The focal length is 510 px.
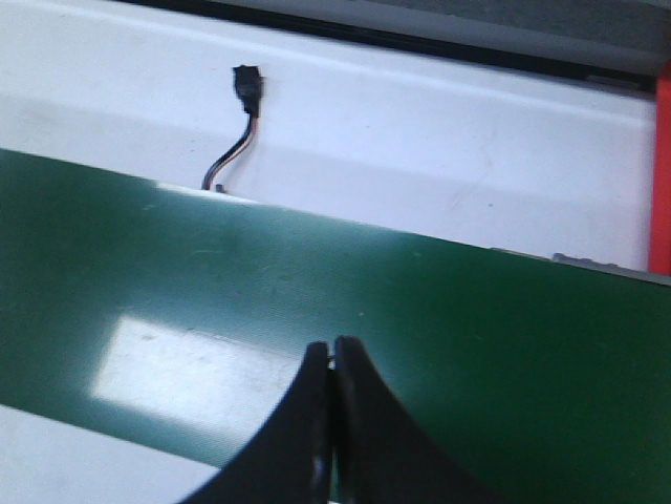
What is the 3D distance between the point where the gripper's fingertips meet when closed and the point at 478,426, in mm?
171

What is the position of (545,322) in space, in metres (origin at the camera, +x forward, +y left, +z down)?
(0.274, -0.112, 0.044)

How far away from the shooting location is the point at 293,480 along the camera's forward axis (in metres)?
0.064

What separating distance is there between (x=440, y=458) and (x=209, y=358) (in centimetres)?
22.5

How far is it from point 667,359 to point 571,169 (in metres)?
0.155

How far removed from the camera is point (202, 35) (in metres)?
0.437

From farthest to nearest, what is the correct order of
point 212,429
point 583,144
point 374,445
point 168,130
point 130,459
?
point 168,130 > point 583,144 > point 130,459 > point 212,429 > point 374,445

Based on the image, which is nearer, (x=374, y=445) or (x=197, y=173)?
(x=374, y=445)

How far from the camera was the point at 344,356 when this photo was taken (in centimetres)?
10.2

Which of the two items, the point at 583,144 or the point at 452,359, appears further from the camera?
the point at 583,144

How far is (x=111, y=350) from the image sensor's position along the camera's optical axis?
0.282 meters

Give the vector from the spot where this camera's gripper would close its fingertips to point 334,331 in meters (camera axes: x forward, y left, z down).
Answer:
(0.162, 0.002, 0.017)

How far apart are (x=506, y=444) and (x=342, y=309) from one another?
4.15 inches

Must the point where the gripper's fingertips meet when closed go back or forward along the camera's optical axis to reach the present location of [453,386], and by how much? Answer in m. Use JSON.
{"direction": "forward", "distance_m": 0.150}

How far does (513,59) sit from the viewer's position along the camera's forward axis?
40.4 cm

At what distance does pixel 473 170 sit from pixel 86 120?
0.306 meters

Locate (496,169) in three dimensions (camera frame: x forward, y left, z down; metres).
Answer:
(0.377, -0.119, -0.051)

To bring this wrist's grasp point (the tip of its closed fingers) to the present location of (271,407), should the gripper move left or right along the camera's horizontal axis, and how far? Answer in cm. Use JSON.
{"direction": "left", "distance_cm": 3.5}

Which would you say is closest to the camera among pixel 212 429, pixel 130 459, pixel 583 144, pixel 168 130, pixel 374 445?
pixel 374 445

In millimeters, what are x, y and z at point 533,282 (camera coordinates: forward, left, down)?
(281, -108, 23)

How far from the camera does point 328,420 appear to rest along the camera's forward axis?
8.7 centimetres

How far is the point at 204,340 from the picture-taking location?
0.922 feet

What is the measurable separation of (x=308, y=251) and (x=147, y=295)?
0.307 feet

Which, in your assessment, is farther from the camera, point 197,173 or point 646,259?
point 197,173

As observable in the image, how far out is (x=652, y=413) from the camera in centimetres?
25.7

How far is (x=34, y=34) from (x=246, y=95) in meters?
0.209

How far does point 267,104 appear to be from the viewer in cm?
41.0
